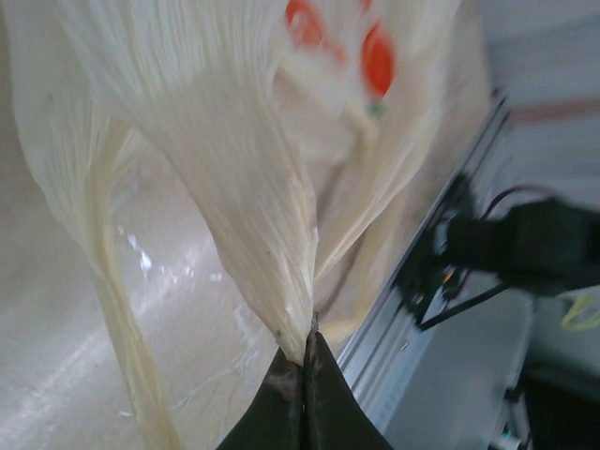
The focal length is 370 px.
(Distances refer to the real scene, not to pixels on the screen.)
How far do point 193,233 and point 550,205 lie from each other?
318 millimetres

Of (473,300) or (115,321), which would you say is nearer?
(115,321)

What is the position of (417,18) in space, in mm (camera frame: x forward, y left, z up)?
(342, -115, 193)

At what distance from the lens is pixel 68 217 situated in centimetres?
15.8

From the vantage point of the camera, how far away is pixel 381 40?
0.994ft

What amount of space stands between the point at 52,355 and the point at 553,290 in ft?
1.240

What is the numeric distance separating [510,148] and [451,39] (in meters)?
0.277

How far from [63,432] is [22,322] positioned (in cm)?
5.6

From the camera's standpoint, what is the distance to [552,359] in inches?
92.91

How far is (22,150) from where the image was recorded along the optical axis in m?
0.145

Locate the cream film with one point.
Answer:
(253, 169)

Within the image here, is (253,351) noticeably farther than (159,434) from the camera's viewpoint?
Yes

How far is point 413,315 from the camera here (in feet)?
1.284

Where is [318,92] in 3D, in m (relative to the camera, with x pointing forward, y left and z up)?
(0.261, -0.016, 0.093)

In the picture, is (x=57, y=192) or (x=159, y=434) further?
(x=159, y=434)

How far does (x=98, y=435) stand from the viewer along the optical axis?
17.4 cm

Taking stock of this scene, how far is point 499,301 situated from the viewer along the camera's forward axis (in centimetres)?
63.1

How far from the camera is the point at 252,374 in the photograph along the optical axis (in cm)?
24.2
